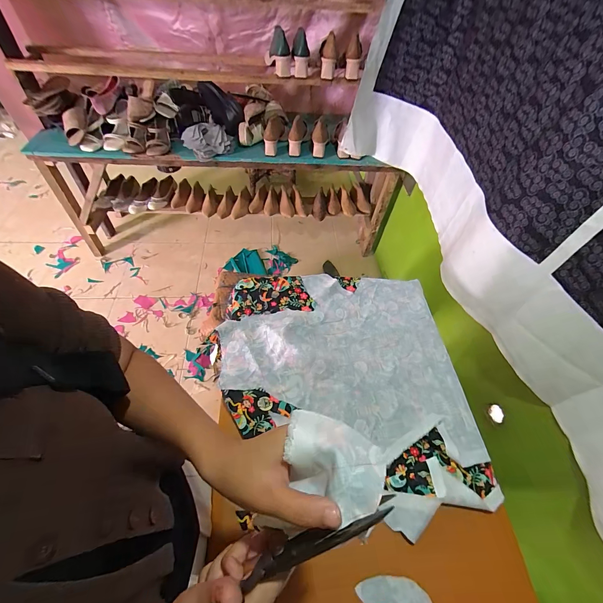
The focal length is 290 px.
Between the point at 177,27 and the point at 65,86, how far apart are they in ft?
1.780

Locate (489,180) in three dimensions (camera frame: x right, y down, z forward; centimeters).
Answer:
(49.2, -31.8, 76.4)

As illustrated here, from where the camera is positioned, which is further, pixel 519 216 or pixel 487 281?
pixel 487 281

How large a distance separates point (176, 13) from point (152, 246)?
1015 millimetres

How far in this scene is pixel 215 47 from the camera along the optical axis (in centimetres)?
121.1

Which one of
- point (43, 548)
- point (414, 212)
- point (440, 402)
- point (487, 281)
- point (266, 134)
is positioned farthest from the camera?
point (414, 212)

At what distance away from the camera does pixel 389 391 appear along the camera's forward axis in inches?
22.66

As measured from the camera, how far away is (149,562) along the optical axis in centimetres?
26.4

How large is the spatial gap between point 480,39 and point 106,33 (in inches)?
54.77

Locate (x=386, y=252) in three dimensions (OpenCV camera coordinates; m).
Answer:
(0.480, -0.276, 1.655)

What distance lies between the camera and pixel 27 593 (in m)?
0.157

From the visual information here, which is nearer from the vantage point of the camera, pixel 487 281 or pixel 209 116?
pixel 487 281

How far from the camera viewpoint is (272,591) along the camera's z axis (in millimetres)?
216

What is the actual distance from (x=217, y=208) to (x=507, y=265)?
53.36 inches

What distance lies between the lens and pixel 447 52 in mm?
962

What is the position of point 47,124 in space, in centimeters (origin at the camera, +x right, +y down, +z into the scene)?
(-99.3, -69.0, 114.0)

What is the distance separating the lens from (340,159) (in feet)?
4.024

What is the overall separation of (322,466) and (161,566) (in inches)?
8.43

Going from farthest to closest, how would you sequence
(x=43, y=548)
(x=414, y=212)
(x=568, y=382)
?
(x=414, y=212), (x=568, y=382), (x=43, y=548)

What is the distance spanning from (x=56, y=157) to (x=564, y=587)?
2.018 meters

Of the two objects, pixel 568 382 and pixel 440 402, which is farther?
pixel 568 382

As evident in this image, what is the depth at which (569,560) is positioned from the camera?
0.665 metres

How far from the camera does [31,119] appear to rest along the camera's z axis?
112.0 cm
